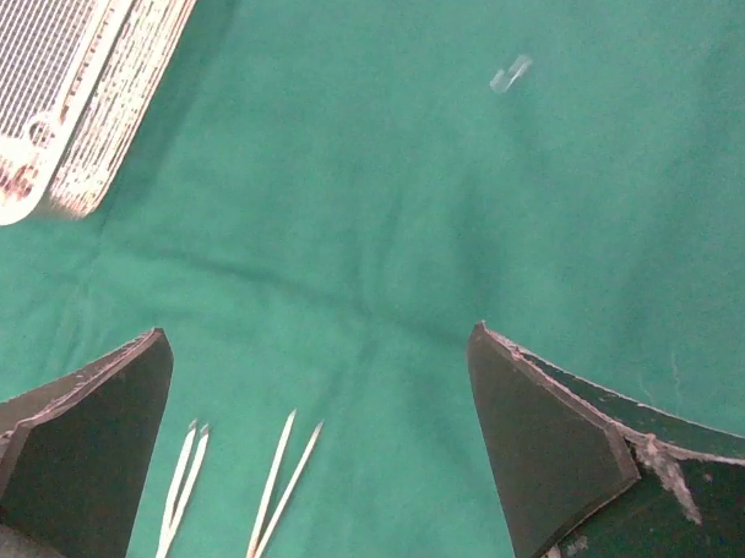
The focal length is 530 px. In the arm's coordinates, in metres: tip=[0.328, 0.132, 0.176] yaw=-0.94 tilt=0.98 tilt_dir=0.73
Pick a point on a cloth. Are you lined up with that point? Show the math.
Cloth: pixel (359, 203)
Going straight down, the gripper lands at: (361, 332)
Gap right in the image ~ 0.000 m
Gap up in the image ~ 0.077 m
Image right, in the arm's axes = (cos(yaw), sin(yaw)) = (cos(-0.94), sin(-0.94)) = (0.590, -0.808)
Image up, in the arm's axes = (-sin(yaw), cos(yaw)) = (0.808, 0.590)
Move = gap right * image right + gap up * image up = 0.000 * (0.590, -0.808) + 0.077 * (0.808, 0.590) = (0.062, 0.045) m
New position = tip + move = (0.328, 0.132) + (0.062, 0.045) = (0.390, 0.177) m
Length of the move = sqrt(0.062**2 + 0.045**2) = 0.077 m
Lined up (within 0.02 m)? 0.077 >= 0.02, so no
